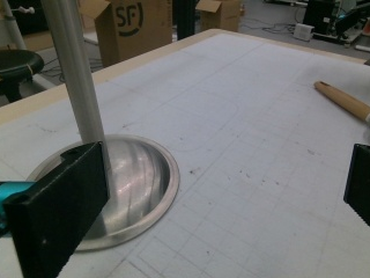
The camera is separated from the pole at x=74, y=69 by 18.2 cm.
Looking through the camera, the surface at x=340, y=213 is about 22.2 cm away.
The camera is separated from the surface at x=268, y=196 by 23.8 cm.
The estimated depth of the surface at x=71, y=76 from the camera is 18.5 cm.
